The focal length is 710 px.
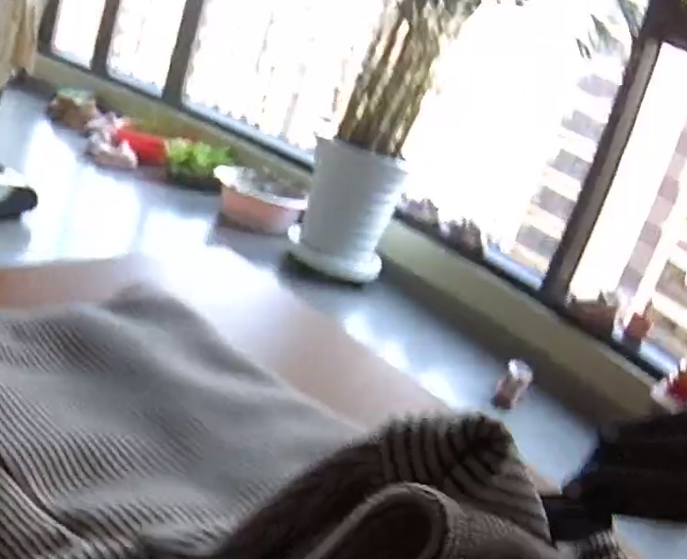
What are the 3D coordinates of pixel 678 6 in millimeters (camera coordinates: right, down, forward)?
(992, -815, 1774)

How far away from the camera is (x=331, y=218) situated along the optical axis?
218.0 centimetres

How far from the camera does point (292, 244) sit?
230.0cm

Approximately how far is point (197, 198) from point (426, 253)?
35.35 inches

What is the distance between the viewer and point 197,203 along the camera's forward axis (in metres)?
2.571

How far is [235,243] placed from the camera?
2.307 m

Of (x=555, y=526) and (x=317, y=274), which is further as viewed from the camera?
(x=317, y=274)

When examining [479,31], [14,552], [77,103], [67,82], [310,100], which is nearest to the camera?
[14,552]

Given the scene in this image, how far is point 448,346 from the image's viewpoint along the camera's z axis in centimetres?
204.6

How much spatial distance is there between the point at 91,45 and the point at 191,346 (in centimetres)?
380.3

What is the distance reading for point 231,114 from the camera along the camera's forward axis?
307.4 cm

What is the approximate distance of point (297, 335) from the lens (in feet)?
1.631

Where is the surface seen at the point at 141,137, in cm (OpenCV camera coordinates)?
(-81.6, -60.9, 283.1)

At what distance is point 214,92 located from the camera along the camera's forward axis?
3.120m

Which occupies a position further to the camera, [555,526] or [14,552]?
[555,526]

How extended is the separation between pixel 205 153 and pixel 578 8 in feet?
5.063

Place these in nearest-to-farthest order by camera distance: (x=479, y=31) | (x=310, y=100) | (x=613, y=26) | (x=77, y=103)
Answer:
(x=613, y=26)
(x=479, y=31)
(x=310, y=100)
(x=77, y=103)

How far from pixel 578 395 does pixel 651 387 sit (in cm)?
23.4

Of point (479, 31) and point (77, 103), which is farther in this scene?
point (77, 103)

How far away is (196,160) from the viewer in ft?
8.877

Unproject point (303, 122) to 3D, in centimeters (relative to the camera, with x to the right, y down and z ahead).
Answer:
(-14.3, -63.6, 281.9)

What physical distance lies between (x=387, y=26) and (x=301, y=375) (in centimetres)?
191.9

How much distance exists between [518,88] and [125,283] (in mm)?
1941
